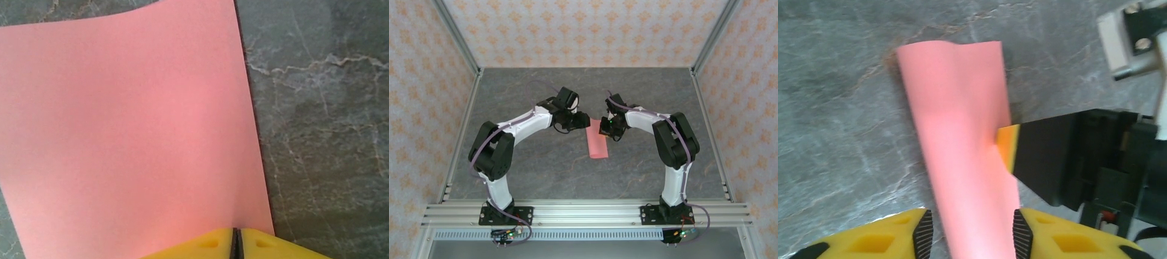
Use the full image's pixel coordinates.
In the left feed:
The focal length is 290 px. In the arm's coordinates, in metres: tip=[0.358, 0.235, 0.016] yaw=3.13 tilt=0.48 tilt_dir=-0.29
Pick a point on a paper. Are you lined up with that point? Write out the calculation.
Paper: pixel (123, 118)
Going straight down, the gripper lands at: (239, 240)
Offset right in the picture ≈ -0.040 m
Offset up in the picture ≈ 0.037 m
Picture right, in the arm's axes = (cos(yaw), sin(yaw)) = (cos(3.13), sin(3.13)) = (-1.000, 0.012)
Picture up, in the arm's axes = (-sin(yaw), cos(yaw)) = (-0.012, -1.000)
Move = offset right × picture right + offset up × picture up = -0.040 × (-1.000, 0.012) + 0.037 × (-0.012, -1.000) = (0.040, -0.037) m
Goal = tip + move = (0.358, 0.235) + (0.040, -0.037) = (0.398, 0.198) m
Distance to move = √(0.040² + (-0.037)²) = 0.054 m
Lined up (within 0.02 m)? 0.054 ≥ 0.02, so no
